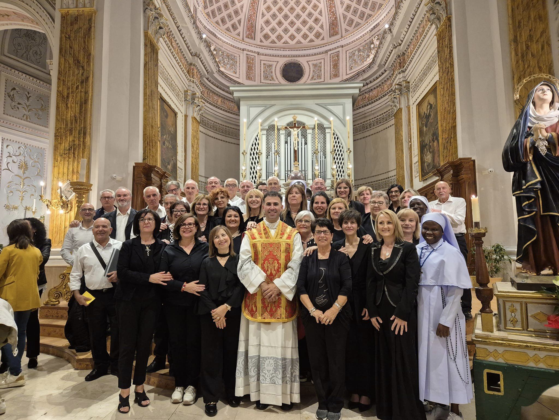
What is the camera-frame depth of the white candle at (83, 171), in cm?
543.4
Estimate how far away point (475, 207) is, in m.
3.174
